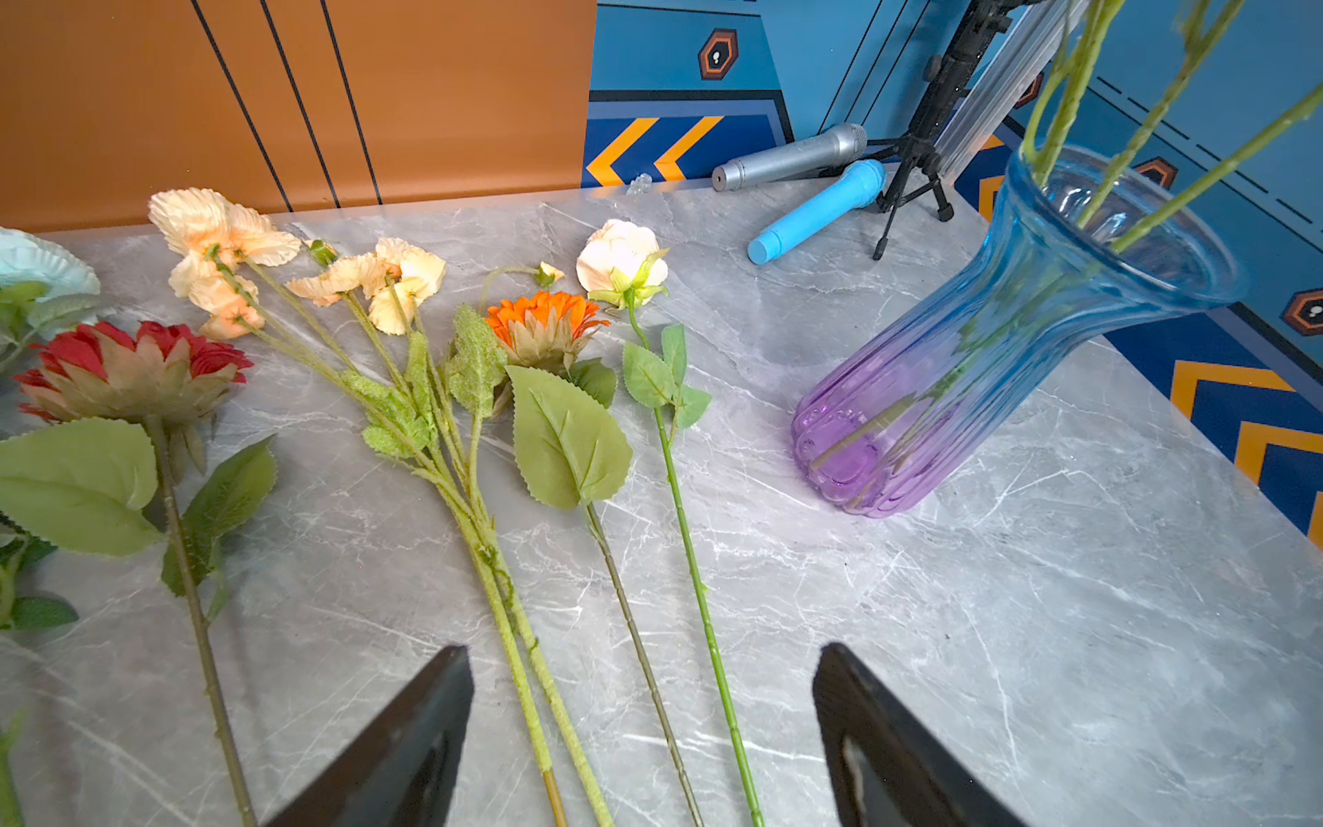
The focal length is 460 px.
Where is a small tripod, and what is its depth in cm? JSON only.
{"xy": [948, 70], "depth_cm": 47.8}
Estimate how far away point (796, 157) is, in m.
0.558
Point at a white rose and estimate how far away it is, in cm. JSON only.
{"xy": [617, 248], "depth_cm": 37.8}
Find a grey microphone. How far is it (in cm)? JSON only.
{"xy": [834, 147], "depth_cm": 57.8}
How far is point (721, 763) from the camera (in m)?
0.255
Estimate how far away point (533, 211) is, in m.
0.457
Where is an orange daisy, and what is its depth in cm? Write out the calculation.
Pixel: (544, 329)
Opposite edges: (486, 319), (590, 337)
Size in the image = √((590 - 486)² + (337 - 319)²) = 106 px
True size ≈ 7.0 cm
Depth = focal length × true size / size in the image = 460 × 7.0 / 106 = 30.4 cm
